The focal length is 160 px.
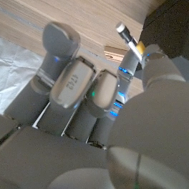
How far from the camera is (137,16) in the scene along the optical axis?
0.22 metres

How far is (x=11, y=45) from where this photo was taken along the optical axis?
0.59m

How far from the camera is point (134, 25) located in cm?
23.9

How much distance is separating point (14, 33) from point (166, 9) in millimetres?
449

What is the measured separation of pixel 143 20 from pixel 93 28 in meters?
0.10

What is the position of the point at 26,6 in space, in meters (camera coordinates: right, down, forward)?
(-0.128, -0.154, 0.303)

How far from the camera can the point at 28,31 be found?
0.42 meters

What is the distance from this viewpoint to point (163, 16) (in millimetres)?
172

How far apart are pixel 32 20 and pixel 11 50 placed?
0.942 ft

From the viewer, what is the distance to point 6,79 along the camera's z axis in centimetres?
57.3

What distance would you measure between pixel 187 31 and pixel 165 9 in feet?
0.19

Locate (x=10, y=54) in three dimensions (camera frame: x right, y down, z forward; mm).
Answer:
(-307, -136, 581)

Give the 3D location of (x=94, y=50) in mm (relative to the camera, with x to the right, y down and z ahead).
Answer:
(-1, -98, 385)

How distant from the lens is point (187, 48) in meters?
0.13

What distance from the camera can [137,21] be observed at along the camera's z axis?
0.753 ft

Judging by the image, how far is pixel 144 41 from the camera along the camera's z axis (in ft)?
0.63
